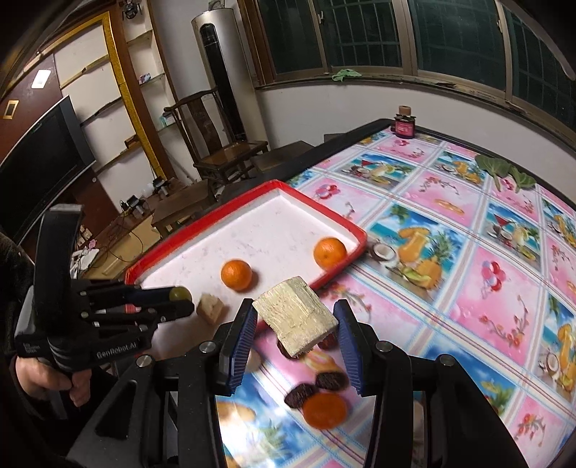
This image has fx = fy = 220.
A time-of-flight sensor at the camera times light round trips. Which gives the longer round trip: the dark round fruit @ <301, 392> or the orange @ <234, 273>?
the orange
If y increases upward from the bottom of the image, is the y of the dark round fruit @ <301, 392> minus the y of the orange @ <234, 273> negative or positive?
negative
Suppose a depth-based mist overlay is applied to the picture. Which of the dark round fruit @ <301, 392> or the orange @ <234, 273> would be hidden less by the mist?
the dark round fruit
